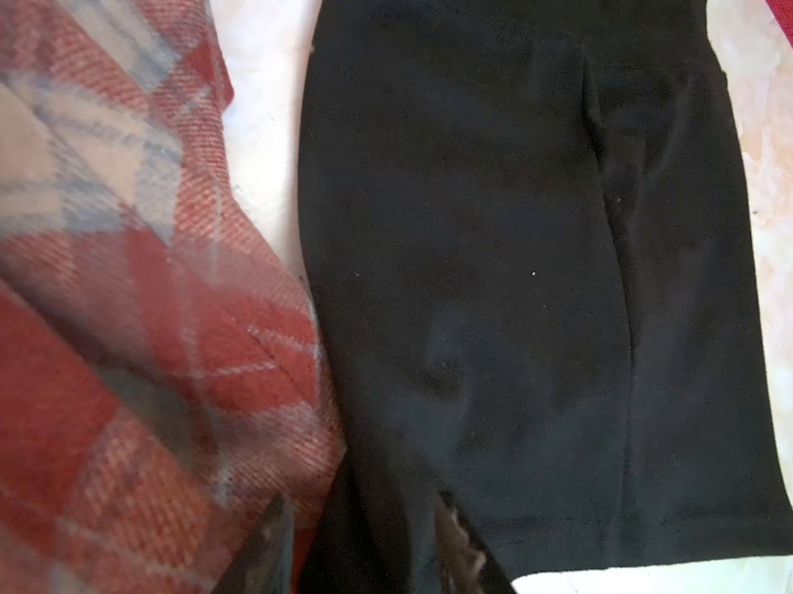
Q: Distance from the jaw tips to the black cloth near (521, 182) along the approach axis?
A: 12.8 cm
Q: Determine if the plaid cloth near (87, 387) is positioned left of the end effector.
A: yes
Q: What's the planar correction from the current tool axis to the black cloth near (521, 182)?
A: right 7.9 cm, up 5.4 cm
